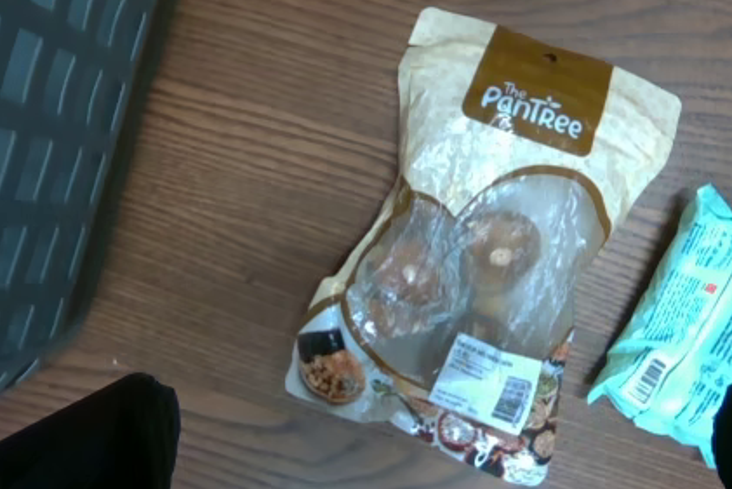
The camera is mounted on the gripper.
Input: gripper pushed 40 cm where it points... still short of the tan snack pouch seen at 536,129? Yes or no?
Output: No
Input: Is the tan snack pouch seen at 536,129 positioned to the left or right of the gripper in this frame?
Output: Pretty sure it's right.
